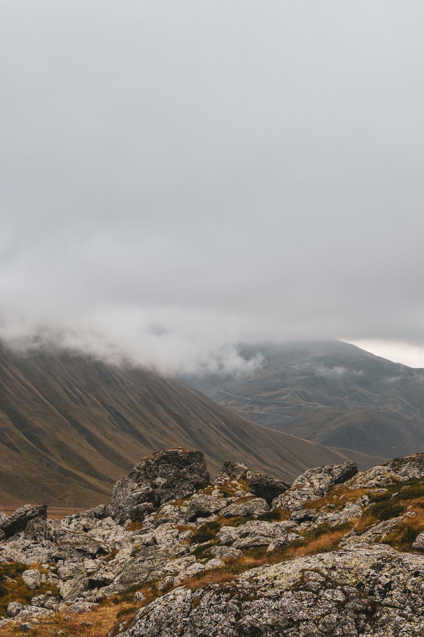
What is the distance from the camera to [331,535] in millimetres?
29172

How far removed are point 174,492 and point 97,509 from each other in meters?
14.4

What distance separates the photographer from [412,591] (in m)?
15.6

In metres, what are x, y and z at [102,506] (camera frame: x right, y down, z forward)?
(-20.46, 35.25, 68.31)

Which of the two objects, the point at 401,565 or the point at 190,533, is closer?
the point at 401,565

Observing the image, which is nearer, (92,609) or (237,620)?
(237,620)

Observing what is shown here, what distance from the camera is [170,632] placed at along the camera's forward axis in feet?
58.7

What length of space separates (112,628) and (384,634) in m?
16.4

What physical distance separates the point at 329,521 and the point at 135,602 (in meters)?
19.8

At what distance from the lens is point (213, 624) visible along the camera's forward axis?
17.2 m

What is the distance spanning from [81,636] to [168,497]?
4453cm

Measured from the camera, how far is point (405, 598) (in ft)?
51.2

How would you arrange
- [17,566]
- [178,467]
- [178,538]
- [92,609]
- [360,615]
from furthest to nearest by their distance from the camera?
1. [178,467]
2. [178,538]
3. [17,566]
4. [92,609]
5. [360,615]

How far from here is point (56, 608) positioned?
31.3m

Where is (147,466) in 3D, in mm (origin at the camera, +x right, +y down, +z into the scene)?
(-12668, 29225, 71875)

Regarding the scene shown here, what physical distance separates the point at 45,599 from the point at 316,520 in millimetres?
27413

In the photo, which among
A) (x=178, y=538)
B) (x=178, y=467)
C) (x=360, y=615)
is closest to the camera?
(x=360, y=615)

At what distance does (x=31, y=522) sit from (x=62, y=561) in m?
13.9

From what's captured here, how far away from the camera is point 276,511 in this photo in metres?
48.6

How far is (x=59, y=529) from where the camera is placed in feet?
175

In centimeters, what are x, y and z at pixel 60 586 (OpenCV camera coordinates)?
(-1501, 2654, 3619)

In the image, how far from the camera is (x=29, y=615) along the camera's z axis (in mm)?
28125

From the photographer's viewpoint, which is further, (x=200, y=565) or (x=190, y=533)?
(x=190, y=533)
